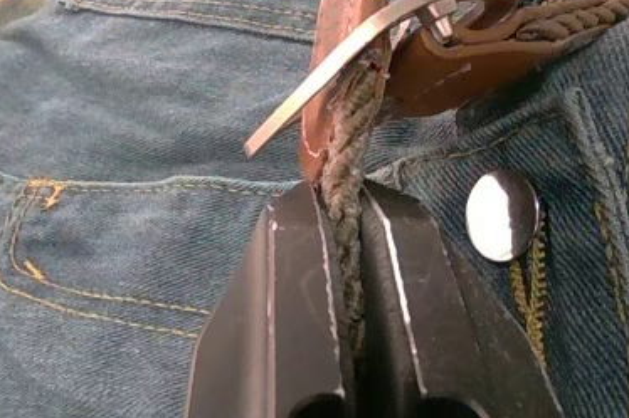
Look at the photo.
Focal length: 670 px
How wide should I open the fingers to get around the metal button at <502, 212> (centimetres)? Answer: 1.4 centimetres
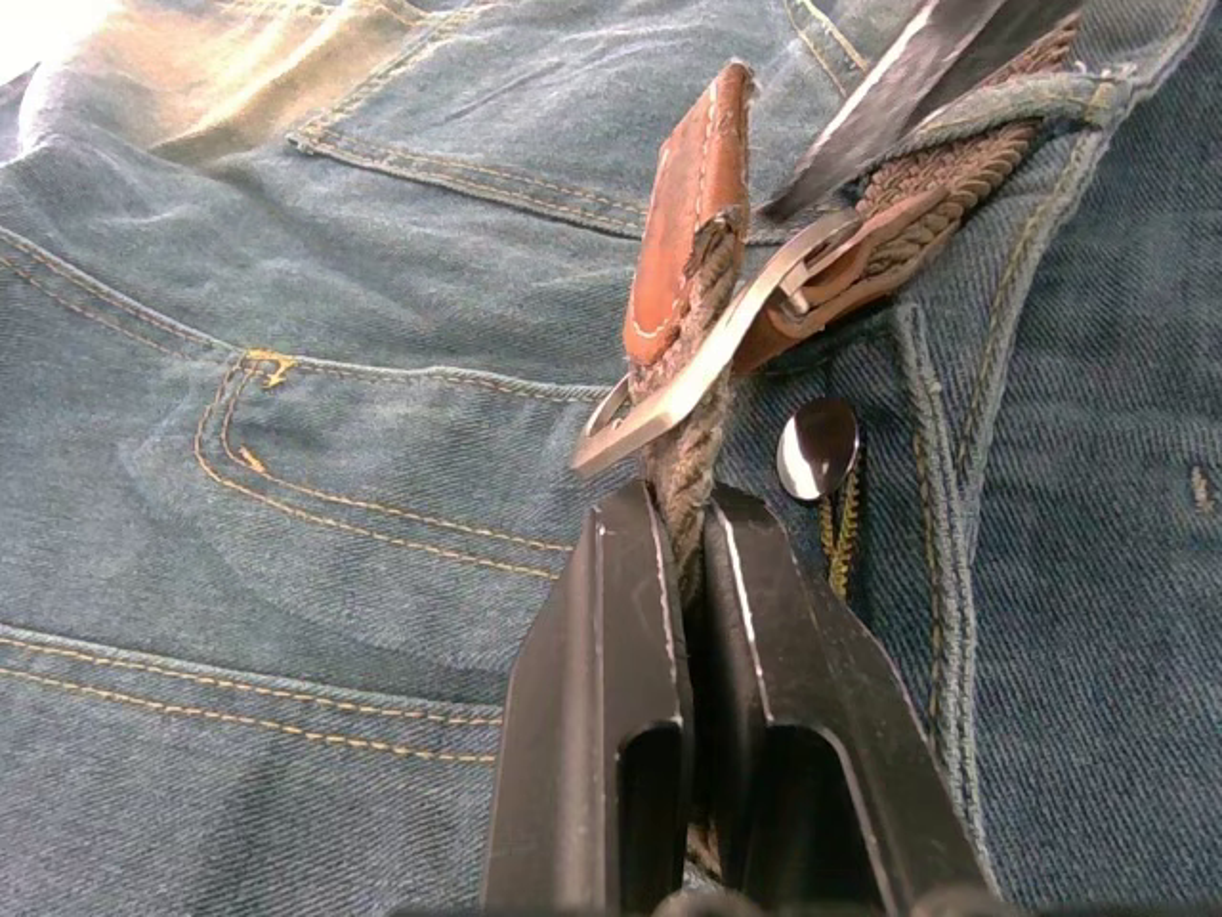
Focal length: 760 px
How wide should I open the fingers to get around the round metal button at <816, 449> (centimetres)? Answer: 1.2 centimetres
